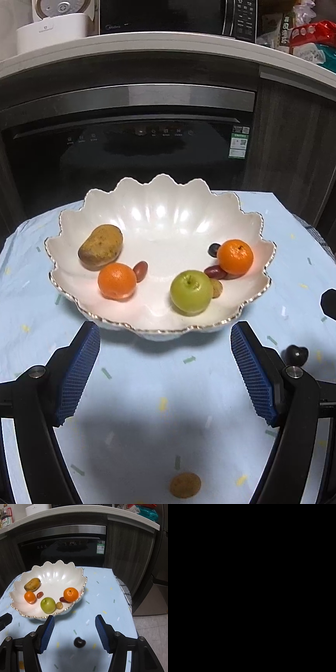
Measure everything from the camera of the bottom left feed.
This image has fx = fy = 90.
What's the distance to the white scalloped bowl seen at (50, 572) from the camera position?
roughly 0.378 meters
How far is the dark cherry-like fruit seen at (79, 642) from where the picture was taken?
roughly 0.184 meters
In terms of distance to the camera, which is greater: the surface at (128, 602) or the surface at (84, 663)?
the surface at (128, 602)
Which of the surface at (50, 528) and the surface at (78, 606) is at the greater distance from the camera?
the surface at (50, 528)
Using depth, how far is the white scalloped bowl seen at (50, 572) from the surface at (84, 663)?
roughly 0.369 meters
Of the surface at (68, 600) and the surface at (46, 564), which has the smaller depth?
the surface at (68, 600)
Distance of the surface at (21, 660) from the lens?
roughly 0.135 meters
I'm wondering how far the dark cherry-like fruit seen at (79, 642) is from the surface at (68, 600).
roughly 0.127 meters
